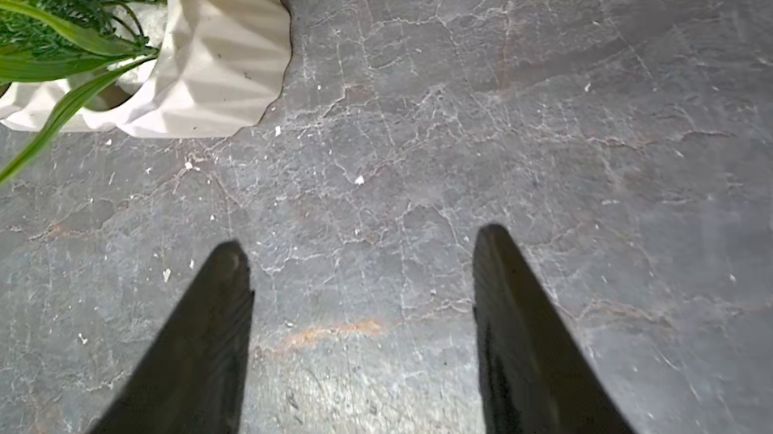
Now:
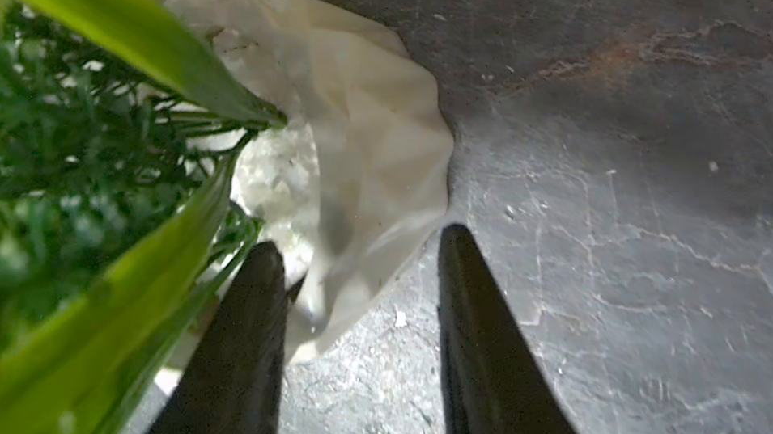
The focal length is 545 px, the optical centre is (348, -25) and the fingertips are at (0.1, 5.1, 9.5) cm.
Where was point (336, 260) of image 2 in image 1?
[217, 62]
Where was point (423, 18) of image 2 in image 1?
out of view
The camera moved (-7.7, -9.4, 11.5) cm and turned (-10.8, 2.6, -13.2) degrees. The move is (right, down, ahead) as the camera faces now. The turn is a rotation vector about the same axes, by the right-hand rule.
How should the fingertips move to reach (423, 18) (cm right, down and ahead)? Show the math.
Same point in image 1: out of view, so can't triangulate
Depth ~ 18.9 cm
Right of the camera = (x - centre x) * depth / focal length = (423 - 348) * 18.9 / 545 = 2.6 cm
Down from the camera = (y - centre y) * depth / focal length = (18 - (-25)) * 18.9 / 545 = 1.5 cm
Offset = (right, down, depth) - fingertips = (2.6, 1.5, 18.9) - (0.1, 5.1, 9.5) = (2.5, -3.6, 9.4) cm
Between the fingers? no
